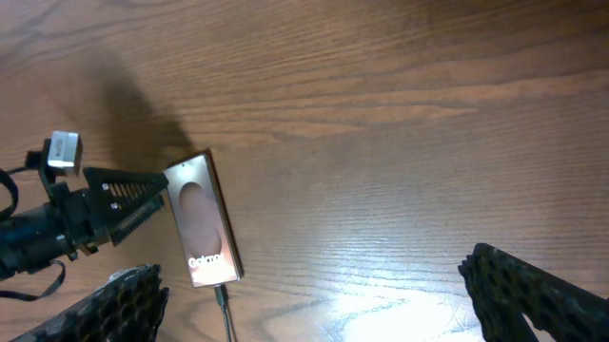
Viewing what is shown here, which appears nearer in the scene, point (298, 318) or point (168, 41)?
point (298, 318)

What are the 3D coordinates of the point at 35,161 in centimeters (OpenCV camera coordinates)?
(-28.0, -0.9, 32.2)

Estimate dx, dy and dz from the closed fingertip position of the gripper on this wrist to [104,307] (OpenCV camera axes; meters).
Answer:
(-0.047, -0.002, -0.022)

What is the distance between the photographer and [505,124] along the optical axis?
0.276 m

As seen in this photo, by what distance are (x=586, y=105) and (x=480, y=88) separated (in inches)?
3.19

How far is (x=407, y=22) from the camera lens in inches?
11.99

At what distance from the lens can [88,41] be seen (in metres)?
0.474

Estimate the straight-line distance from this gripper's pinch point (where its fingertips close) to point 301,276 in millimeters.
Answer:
273

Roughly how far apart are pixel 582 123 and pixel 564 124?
12 millimetres

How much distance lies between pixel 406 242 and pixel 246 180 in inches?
7.62

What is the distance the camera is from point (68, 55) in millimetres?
491

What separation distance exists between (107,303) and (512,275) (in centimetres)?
9.8

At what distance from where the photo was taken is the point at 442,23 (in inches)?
11.54

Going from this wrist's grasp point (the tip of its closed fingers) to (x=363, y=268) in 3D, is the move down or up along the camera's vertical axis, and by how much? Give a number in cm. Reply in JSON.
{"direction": "down", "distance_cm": 7.0}

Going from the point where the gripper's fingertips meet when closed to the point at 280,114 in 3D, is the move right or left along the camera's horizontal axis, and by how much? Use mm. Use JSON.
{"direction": "left", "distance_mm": 24}

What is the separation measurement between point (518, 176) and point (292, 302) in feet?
0.873

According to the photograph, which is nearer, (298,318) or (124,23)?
(298,318)

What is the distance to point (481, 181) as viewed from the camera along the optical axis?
0.933 feet

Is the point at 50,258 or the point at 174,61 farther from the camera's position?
the point at 174,61

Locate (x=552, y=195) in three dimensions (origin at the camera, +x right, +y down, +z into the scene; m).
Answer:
(0.217, 0.022, 0.265)

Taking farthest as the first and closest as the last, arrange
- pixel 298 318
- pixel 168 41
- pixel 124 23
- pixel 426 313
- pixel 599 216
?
pixel 124 23, pixel 168 41, pixel 298 318, pixel 426 313, pixel 599 216

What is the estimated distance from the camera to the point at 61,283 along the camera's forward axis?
50.1 cm

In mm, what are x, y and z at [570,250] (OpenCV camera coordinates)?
(230, 69, 261)

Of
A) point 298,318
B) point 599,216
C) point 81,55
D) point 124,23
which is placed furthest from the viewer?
point 81,55

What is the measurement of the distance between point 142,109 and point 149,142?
1.95 inches

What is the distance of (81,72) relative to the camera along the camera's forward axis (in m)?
0.481

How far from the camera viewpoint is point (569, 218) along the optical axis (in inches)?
10.27
